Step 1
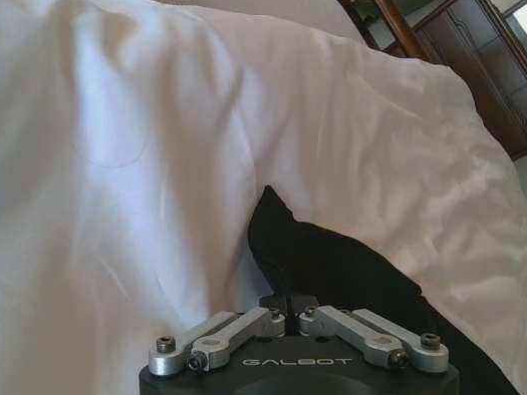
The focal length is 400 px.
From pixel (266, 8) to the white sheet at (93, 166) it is 0.852 m.
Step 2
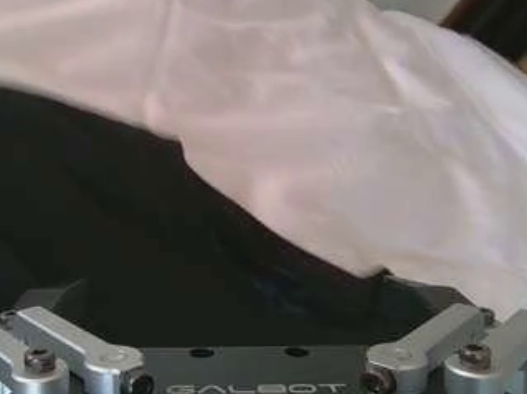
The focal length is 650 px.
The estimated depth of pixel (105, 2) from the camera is 0.504 m.
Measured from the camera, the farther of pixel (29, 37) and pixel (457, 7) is pixel (457, 7).
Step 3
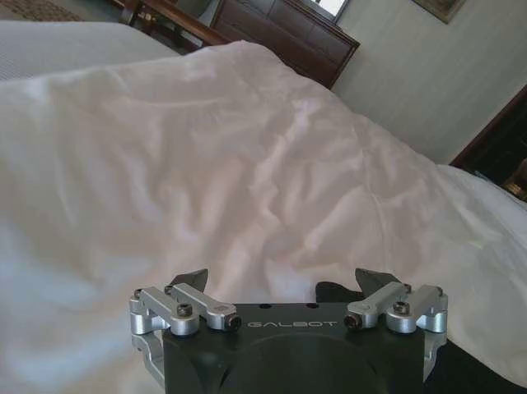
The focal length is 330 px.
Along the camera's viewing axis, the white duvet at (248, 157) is 0.474 m out.
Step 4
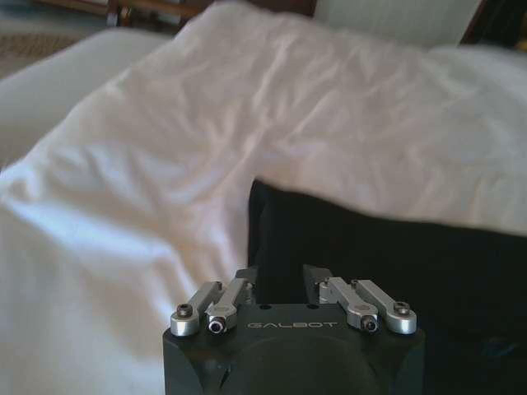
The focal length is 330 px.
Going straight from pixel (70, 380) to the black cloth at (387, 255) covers 0.320 m.
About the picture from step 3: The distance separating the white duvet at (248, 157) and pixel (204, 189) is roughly 0.140 m.
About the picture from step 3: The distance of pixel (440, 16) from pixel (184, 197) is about 3.352 m.
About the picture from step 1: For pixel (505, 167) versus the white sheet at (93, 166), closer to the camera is the white sheet at (93, 166).
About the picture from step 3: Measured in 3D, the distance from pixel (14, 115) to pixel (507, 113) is 3.724 m.
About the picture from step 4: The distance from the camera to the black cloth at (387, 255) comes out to 0.374 m.
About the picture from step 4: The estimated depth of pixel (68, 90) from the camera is 0.905 m.
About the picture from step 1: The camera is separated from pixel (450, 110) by 1.031 m.
